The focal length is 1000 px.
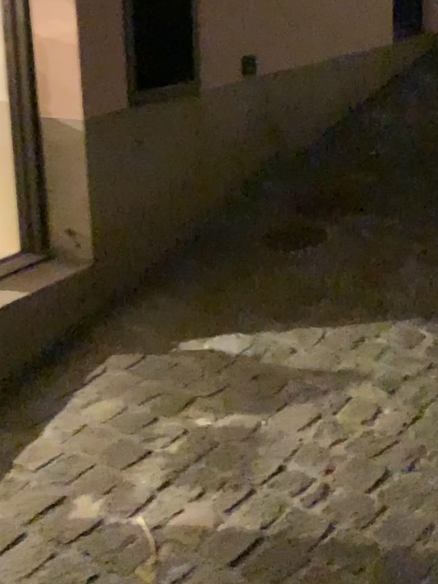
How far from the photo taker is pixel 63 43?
2733mm

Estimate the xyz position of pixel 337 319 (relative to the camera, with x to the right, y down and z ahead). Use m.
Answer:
(0.32, 0.07, 2.74)

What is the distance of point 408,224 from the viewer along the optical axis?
325 centimetres

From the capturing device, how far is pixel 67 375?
2.61 m

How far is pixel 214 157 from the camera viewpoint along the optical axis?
3.59 metres

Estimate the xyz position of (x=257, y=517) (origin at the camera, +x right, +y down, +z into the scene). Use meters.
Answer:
(0.08, 0.44, 2.02)

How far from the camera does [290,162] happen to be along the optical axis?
3958mm

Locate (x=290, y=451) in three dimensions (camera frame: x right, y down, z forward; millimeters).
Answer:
(156, 341, 2208)

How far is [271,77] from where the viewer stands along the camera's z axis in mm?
3939

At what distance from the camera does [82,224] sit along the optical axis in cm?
292

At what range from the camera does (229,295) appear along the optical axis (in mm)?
2937

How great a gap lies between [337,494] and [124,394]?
2.17 ft

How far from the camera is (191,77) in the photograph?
3362mm
